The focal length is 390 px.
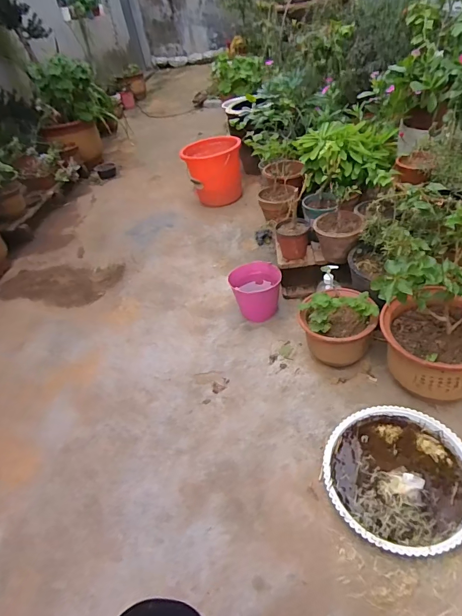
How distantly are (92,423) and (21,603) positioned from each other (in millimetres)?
399

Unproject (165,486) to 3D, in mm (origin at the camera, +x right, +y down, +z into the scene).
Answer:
(-155, 428, 974)

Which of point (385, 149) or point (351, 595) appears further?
point (385, 149)

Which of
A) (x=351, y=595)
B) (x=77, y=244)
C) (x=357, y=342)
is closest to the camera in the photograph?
(x=351, y=595)

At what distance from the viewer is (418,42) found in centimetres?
139.9

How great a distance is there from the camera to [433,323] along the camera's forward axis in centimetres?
100.5

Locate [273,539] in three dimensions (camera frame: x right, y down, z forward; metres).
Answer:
(0.093, 0.492, 0.852)

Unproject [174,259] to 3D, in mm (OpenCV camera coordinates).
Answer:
(-263, -230, 1844)

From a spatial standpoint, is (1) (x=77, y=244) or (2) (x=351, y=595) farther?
(1) (x=77, y=244)

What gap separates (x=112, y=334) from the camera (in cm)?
145.5

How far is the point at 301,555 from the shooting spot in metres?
0.814

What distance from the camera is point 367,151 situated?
4.255 feet

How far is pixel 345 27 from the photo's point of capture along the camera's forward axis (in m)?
1.459

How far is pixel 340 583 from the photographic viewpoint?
0.767 meters

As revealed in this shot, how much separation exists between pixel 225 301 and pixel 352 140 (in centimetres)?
73.3

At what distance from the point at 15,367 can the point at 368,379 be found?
3.906ft

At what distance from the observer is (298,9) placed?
2.102 m

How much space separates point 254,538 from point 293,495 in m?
0.124

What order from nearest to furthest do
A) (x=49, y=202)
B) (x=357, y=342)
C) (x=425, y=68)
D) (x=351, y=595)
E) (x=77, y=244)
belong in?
(x=351, y=595) → (x=357, y=342) → (x=425, y=68) → (x=77, y=244) → (x=49, y=202)

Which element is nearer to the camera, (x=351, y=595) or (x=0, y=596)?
(x=351, y=595)

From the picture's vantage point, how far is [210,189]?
7.003 feet

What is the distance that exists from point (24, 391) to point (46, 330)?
298 mm

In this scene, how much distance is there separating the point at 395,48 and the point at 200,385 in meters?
1.581
